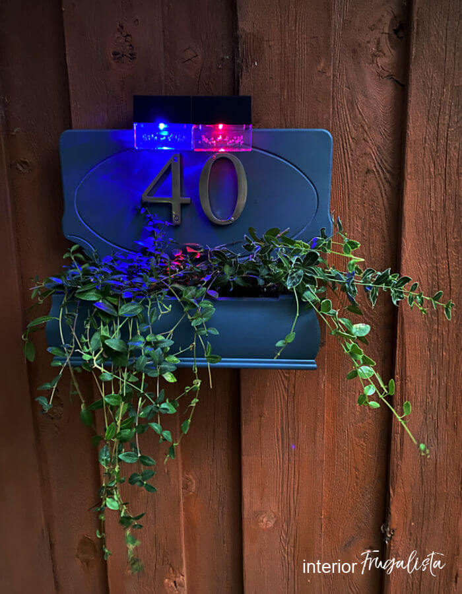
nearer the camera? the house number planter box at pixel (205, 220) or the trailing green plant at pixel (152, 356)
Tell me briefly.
The trailing green plant, I think.
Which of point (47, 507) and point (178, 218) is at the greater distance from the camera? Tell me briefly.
Point (47, 507) is the farther one.
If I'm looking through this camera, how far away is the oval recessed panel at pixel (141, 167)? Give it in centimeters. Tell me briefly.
Roughly 73.8 cm.
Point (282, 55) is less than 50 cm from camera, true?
No.
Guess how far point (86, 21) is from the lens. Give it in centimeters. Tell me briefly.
Around 75.7 cm.
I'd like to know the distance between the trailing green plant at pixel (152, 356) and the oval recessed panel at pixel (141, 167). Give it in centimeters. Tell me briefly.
I get 28.7 cm.
